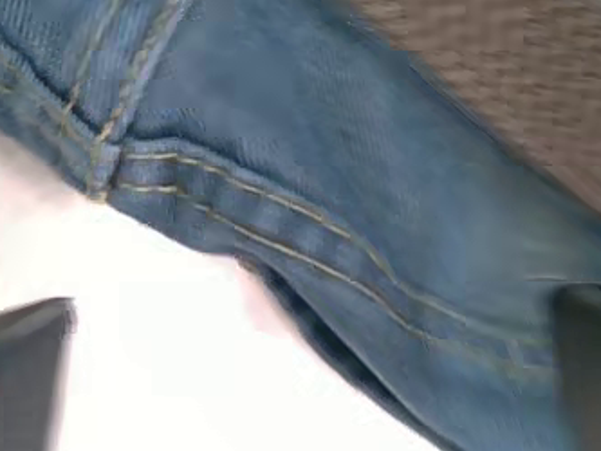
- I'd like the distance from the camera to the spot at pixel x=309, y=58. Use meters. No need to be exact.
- About 0.15 metres from the camera.
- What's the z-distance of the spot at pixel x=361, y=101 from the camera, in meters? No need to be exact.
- Approximately 0.15 metres.
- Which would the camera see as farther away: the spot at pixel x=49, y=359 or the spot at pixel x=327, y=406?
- The spot at pixel x=327, y=406, I'd say.
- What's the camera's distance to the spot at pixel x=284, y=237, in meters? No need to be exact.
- 0.16 metres.
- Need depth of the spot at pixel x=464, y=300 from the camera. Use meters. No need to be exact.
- About 0.17 metres from the camera.
